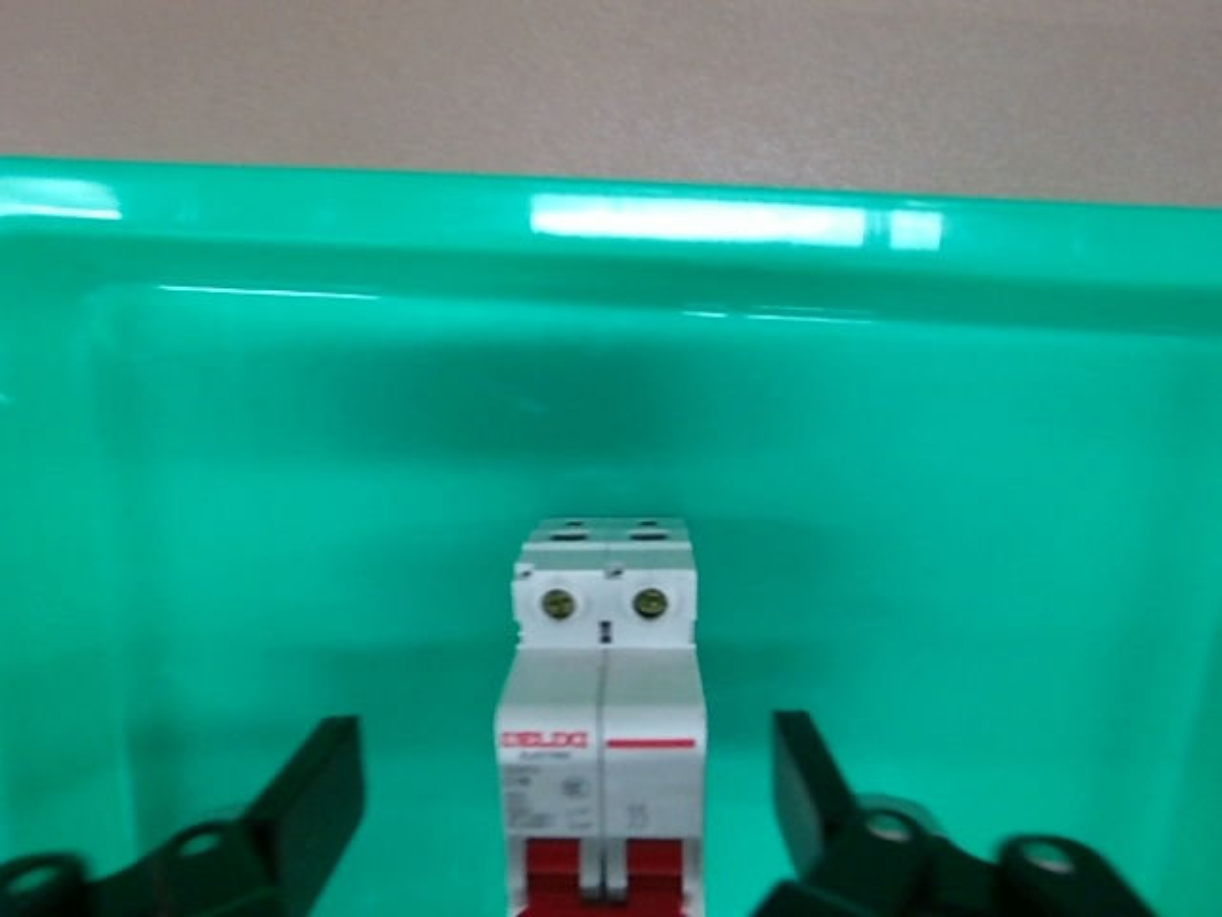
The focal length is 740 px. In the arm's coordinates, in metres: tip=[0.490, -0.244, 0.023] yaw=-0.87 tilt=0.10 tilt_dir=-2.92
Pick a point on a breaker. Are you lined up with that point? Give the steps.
Breaker: pixel (602, 746)
Where the gripper would land: (566, 730)
Offset right in the image ~ 0.010 m
Offset up in the image ~ 0.020 m, ignoring height (the point only appears below the landing spot because of the viewpoint)
Image right, in the arm's axes = (cos(yaw), sin(yaw)) = (cos(-0.87), sin(-0.87)) = (0.645, -0.764)
Image up, in the arm's axes = (-sin(yaw), cos(yaw)) = (0.764, 0.645)
Move = offset right * image right + offset up * image up = 0.010 * (0.645, -0.764) + 0.020 * (0.764, 0.645) = (0.022, 0.005) m
Target = tip + move = (0.490, -0.244) + (0.022, 0.005) = (0.512, -0.239) m
Distance to move = sqrt(0.022**2 + 0.005**2) = 0.023 m
Lined up (within 0.02 m)? 0.023 >= 0.02, so no
